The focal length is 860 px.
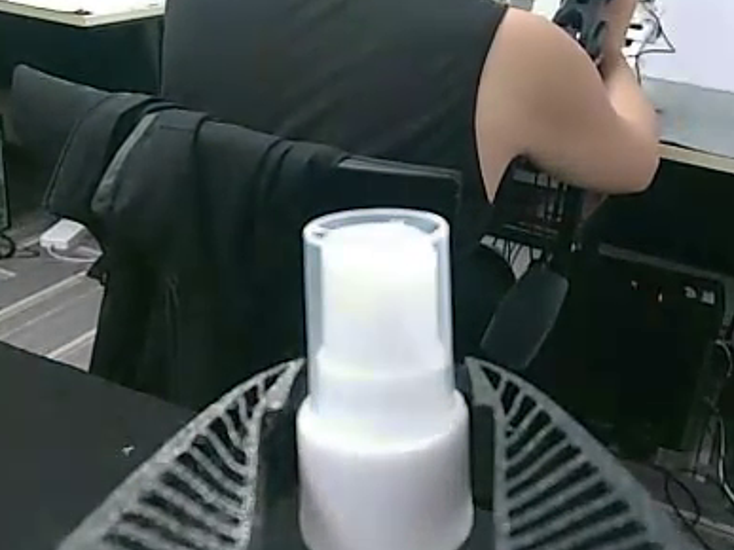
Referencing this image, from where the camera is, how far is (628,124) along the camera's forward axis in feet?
2.763

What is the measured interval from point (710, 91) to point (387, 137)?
44.11 inches

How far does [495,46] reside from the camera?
0.753 metres

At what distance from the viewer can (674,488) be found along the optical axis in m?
1.653

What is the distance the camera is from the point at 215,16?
80.1cm

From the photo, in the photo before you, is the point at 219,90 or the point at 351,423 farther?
the point at 219,90

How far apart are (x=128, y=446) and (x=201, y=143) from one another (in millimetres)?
266

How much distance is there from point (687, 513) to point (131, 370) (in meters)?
1.162

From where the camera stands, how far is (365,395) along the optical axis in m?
0.113

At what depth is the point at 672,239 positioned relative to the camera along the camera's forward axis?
162.0 cm

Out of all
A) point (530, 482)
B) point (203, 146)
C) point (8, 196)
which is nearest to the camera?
point (530, 482)

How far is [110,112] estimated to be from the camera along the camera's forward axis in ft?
2.426

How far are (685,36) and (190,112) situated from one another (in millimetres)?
1253

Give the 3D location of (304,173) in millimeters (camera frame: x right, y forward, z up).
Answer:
(-52, 713, 84)

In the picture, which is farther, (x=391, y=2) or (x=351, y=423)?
(x=391, y=2)

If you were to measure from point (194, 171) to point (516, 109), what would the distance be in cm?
29.2

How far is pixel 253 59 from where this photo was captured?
0.782 meters

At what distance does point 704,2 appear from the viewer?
162.3 centimetres

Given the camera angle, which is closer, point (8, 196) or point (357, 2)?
point (357, 2)

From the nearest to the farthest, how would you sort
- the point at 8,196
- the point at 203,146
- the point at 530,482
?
the point at 530,482 → the point at 203,146 → the point at 8,196

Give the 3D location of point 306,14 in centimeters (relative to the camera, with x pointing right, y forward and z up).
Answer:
(-5.5, 77.3, 23.7)

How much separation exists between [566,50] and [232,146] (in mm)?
317

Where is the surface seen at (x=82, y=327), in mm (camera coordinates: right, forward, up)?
(-645, 2017, -117)
